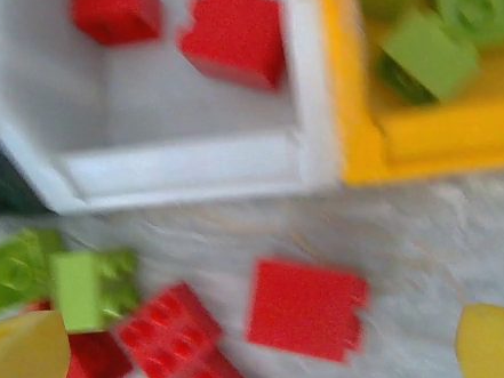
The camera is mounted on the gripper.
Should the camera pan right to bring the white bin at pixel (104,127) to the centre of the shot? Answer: No.
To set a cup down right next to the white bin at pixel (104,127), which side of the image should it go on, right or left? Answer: Left.
